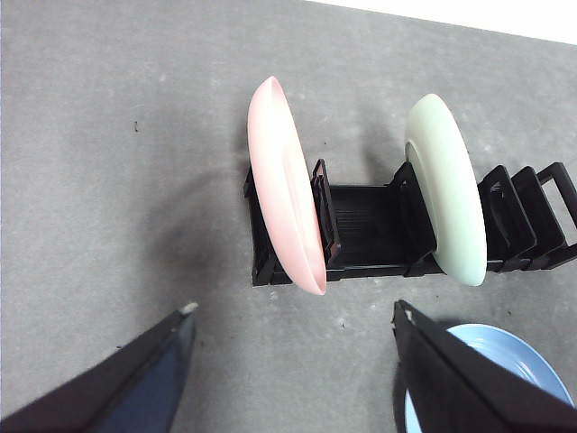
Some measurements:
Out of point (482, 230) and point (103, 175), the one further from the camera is point (103, 175).
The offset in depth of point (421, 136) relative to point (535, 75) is -37.2 centimetres.
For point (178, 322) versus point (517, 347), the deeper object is point (517, 347).
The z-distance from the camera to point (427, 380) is 9.6 centimetres.
